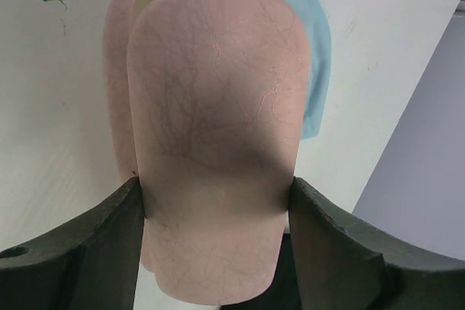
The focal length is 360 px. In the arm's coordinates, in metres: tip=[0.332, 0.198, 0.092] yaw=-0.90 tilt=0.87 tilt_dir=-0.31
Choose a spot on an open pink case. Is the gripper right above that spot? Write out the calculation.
Open pink case: at (210, 124)
Spot straight below the gripper: (218, 183)
Gap right in the picture ≈ -0.018 m
Gap up in the picture ≈ 0.036 m
Picture right, in the arm's axes = (cos(yaw), sin(yaw)) = (cos(-0.90), sin(-0.90)) = (0.622, -0.783)
Picture up, in the arm's axes = (-sin(yaw), cos(yaw)) = (0.783, 0.622)
Move = gap right * picture right + gap up * picture up = -0.018 * (0.622, -0.783) + 0.036 * (0.783, 0.622) = (0.017, 0.036) m
Target = tip + move = (0.332, 0.198) + (0.017, 0.036) = (0.349, 0.234) m
Distance to move = sqrt(0.017^2 + 0.036^2) = 0.040 m
Lined up (within 0.02 m)? 0.040 >= 0.02, so no
